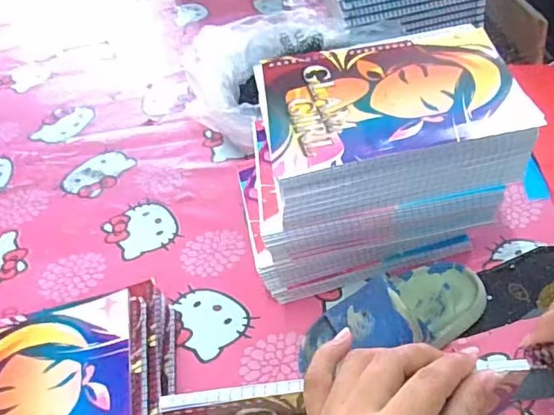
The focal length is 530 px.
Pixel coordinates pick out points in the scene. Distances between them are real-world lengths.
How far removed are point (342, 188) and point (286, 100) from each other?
95mm

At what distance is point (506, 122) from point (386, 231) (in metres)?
0.132

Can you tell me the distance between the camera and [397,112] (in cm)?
40.1

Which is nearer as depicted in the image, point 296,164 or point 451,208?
point 296,164

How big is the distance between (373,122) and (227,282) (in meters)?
0.237

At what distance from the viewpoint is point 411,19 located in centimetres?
68.3

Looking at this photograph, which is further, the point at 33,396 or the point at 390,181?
the point at 33,396

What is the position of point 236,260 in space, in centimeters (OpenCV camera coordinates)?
(-3.8, 5.6, 56.4)

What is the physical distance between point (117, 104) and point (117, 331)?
45.0cm

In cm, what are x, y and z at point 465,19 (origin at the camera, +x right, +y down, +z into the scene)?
(26.0, -25.7, 70.6)

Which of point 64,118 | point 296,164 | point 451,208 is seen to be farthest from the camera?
point 64,118

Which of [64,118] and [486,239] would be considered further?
[64,118]

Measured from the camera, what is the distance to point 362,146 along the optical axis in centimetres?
37.9

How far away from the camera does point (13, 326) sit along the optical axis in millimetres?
504

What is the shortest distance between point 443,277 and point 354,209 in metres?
0.129

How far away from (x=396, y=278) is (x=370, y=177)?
0.131 m

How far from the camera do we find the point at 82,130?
2.630 ft

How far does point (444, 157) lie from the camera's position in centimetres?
38.2

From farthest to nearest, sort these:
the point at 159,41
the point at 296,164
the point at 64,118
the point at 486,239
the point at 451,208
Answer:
the point at 159,41 > the point at 64,118 > the point at 486,239 > the point at 451,208 > the point at 296,164

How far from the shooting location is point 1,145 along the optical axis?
806 mm

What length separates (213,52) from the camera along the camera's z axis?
0.660m

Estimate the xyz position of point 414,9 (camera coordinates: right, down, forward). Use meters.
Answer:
(0.182, -0.256, 0.681)

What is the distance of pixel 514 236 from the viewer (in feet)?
1.642
